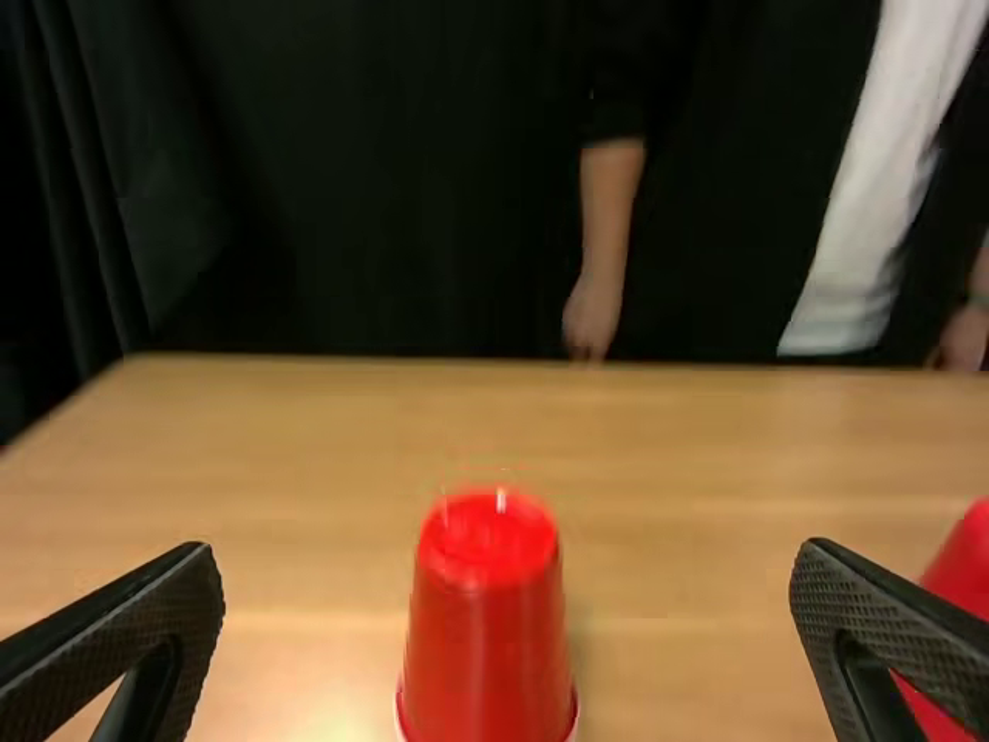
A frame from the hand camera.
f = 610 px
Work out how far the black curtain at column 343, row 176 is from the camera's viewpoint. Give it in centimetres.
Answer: 65.0cm
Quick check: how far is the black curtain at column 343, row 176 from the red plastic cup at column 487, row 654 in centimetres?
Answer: 53.8cm
